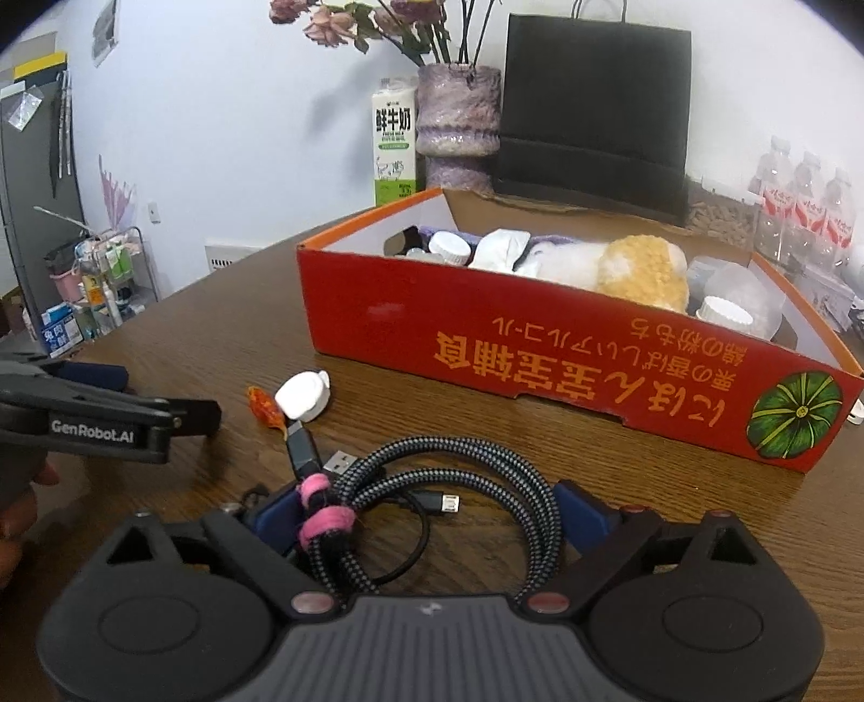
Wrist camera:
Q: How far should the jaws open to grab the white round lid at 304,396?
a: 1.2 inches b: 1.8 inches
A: a
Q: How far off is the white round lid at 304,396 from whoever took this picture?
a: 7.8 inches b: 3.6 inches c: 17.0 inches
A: a
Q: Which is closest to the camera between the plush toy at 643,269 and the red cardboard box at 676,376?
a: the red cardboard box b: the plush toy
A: a
